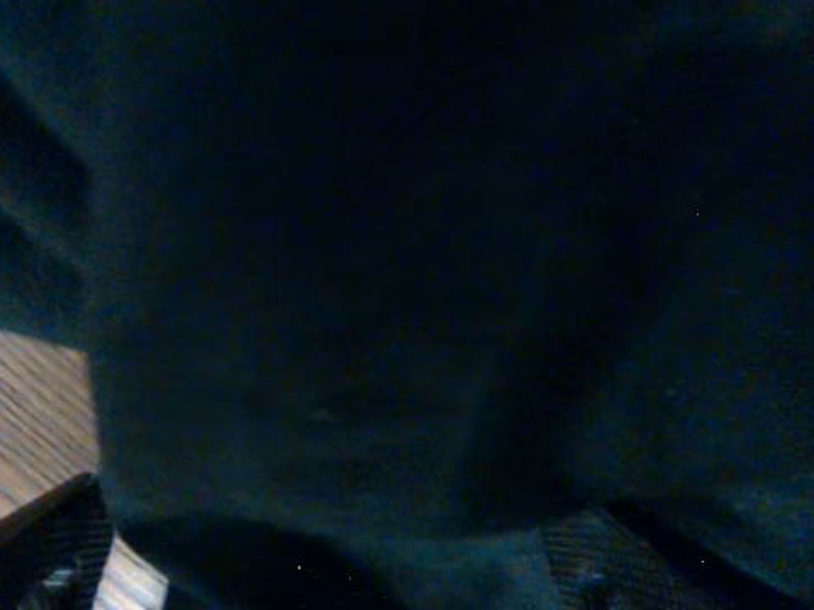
(1) Which way must you shift to be aligned with the fabric seen at (440, 246): left or right?
Solution: right
(2) distance from camera to the fabric seen at (440, 246)? I need it in inches. Digits only.
Solution: 3.5
(3) How much should the hand move up or down, in its own frame, to line up with the fabric seen at (440, 246)? I need it in inches. Digits only. Positive means up.
Solution: 1.7
